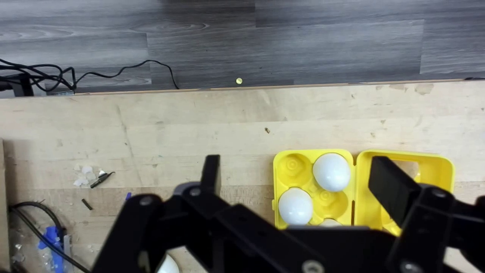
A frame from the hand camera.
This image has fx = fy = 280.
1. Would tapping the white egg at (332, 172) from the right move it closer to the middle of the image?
Yes
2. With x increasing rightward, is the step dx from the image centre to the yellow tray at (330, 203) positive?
Yes
